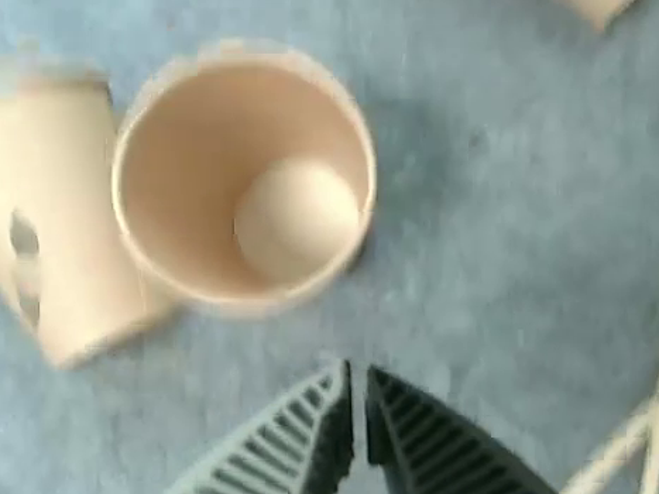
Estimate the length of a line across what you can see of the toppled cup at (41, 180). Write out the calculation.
Real span ≈ 8.9 cm
Edge pixels: (11, 85), (97, 350)
Span in pixels = √((97 - 11)² + (350 - 85)²) = 279 px
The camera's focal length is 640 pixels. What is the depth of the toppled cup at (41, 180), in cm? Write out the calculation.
Distance = focal length · real span / span in pixels = 640 · 8.9 / 279 = 20.4 cm
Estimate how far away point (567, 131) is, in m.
0.264
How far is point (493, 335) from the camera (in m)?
0.259
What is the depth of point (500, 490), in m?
0.092
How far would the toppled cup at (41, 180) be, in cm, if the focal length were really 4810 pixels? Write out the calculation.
Distance = focal length · real span / span in pixels = 4810 · 8.9 / 279 = 153.4 cm
